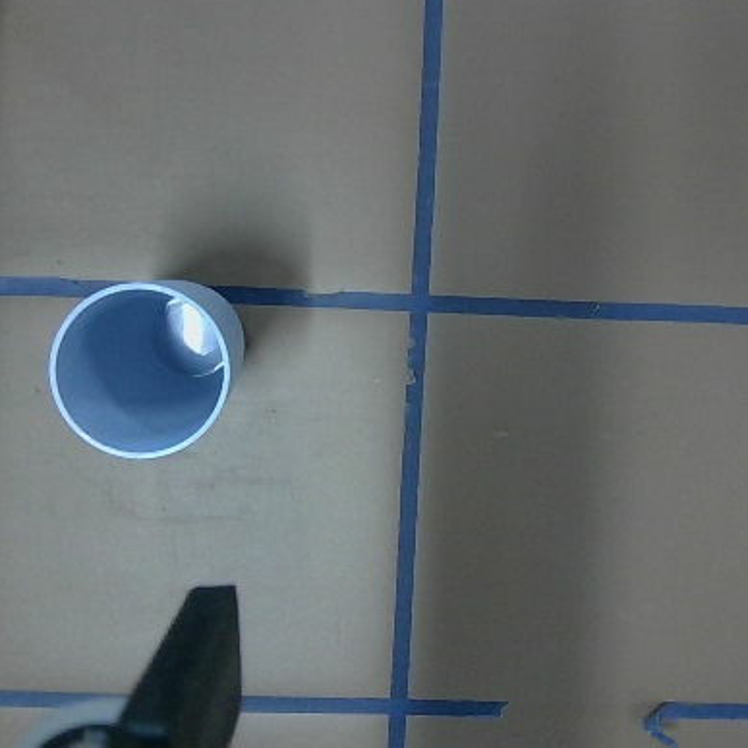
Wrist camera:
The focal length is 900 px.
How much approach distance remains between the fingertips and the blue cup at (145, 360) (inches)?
13 inches in the pointing direction.

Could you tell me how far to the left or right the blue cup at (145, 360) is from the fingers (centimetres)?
Probably 17 centimetres to the left.

